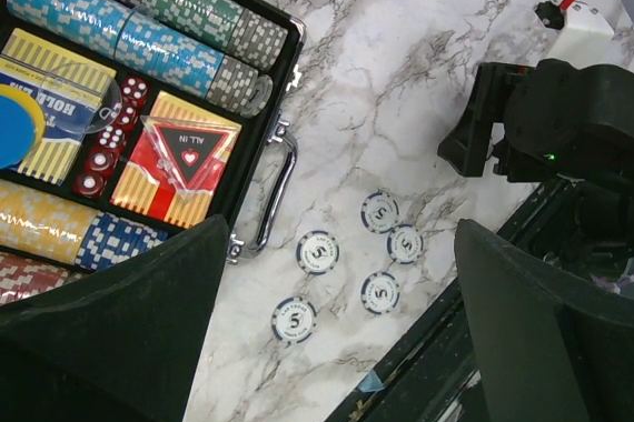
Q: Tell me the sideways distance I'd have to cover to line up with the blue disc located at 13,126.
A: Estimate: 21.7 centimeters to the left.
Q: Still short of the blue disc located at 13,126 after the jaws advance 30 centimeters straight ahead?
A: No
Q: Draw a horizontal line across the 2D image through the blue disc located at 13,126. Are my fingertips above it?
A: No.
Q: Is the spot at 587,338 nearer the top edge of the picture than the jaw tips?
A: No.
